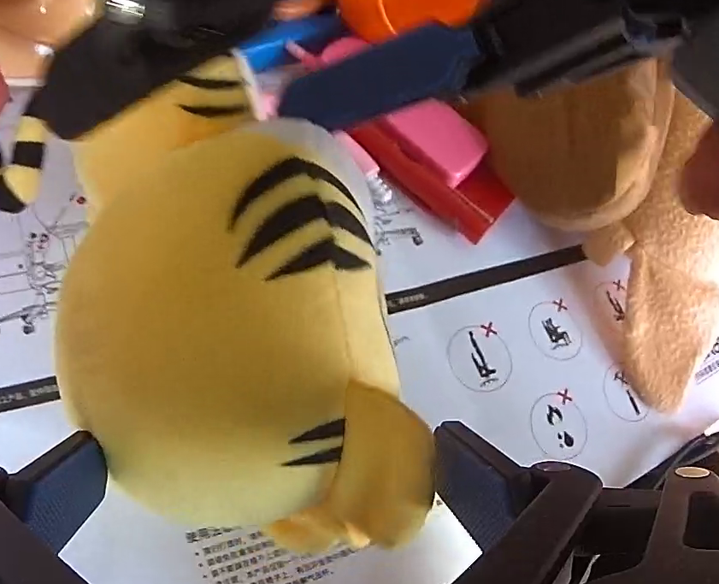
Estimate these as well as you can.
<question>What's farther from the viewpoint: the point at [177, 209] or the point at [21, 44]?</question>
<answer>the point at [21, 44]</answer>
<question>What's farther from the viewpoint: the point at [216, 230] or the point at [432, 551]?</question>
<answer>the point at [432, 551]</answer>
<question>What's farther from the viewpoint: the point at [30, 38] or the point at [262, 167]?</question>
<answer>the point at [30, 38]</answer>
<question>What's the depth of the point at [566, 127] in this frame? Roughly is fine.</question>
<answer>11 inches</answer>
